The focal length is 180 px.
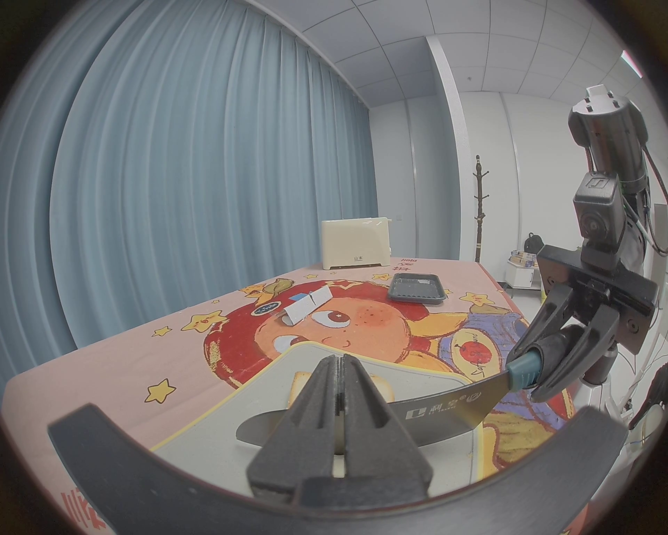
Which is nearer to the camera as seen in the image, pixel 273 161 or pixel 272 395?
pixel 272 395

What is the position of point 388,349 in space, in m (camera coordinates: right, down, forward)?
(0.064, 0.094, 0.191)

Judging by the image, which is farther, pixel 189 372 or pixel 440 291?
pixel 440 291

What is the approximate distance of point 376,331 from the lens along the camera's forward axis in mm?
227

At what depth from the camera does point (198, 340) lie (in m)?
0.222

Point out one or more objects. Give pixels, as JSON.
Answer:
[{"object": "bread", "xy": [299, 387]}, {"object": "knife blade", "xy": [445, 410]}]

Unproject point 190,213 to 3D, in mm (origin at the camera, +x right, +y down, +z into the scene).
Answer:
(-632, -237, 653)

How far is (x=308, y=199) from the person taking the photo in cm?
130.5

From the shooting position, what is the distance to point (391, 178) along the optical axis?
251.7cm

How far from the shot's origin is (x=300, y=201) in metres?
1.224

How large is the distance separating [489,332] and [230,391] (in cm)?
32.0

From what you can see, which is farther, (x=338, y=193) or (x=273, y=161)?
(x=338, y=193)

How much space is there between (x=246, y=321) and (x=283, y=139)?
3.971ft

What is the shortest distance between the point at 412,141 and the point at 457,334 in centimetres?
291.2

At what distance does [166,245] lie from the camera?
588 mm

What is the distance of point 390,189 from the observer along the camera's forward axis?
101.05 inches

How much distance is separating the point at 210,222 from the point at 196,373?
78.9cm

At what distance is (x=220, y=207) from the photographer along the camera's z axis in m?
0.767
